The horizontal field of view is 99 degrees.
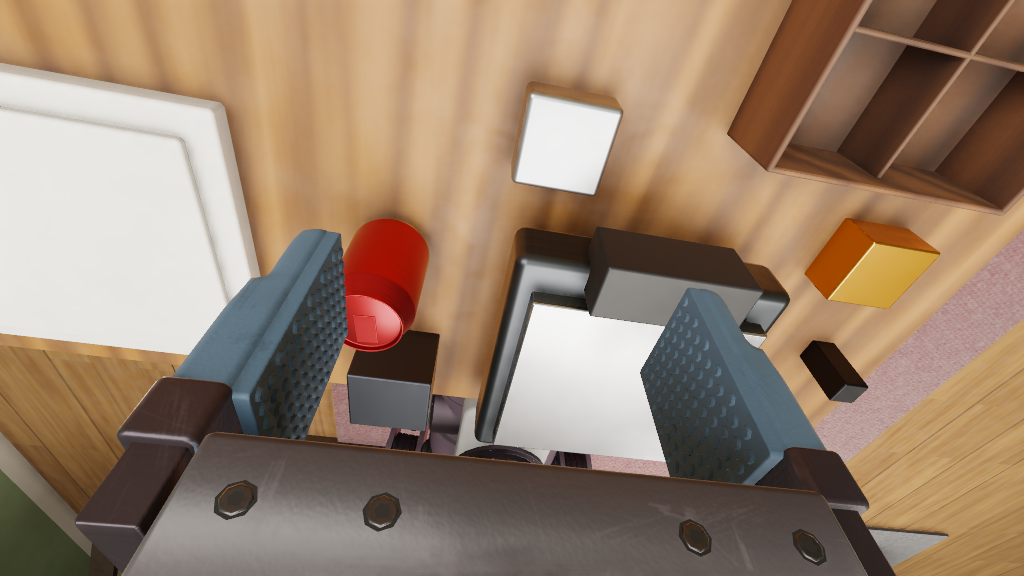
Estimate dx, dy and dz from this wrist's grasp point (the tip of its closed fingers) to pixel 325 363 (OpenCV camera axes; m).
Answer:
(-0.048, 0.013, -0.015)

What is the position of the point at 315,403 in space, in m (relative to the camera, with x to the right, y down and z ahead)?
(-0.050, 0.029, 0.112)

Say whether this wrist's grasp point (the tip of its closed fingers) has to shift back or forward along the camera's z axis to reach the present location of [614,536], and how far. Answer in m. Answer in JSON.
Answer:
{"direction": "back", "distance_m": 0.071}

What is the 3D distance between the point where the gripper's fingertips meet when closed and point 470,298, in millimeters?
264

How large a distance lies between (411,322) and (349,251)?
0.065 m

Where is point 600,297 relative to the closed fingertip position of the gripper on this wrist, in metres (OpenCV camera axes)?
(0.055, -0.001, 0.140)

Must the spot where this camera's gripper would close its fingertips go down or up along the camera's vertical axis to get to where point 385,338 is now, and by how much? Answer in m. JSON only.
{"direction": "down", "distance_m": 0.027}

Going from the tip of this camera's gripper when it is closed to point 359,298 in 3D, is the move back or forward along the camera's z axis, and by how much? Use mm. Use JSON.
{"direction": "forward", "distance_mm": 141}

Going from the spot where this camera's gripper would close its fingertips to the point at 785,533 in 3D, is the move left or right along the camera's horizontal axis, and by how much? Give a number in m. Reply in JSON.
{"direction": "right", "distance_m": 0.041}

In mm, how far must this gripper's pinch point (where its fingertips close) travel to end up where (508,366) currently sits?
225

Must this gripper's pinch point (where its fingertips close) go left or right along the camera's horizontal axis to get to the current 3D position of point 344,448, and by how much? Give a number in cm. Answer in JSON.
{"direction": "left", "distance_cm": 2.3}

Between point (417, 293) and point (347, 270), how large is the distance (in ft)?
0.157

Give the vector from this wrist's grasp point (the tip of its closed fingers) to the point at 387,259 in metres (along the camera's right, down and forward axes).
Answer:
(-0.082, -0.026, 0.160)

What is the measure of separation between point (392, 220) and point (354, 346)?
0.315 ft

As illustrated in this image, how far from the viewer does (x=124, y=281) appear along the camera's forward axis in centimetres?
34.7

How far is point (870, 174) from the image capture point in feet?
0.906

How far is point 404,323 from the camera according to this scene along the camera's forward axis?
287 mm

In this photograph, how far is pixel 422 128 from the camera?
0.979ft

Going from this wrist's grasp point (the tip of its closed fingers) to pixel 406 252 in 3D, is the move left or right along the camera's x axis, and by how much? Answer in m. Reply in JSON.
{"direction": "left", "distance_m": 0.073}

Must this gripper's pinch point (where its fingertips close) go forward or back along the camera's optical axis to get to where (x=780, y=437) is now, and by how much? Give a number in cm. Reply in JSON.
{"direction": "back", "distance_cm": 4.3}
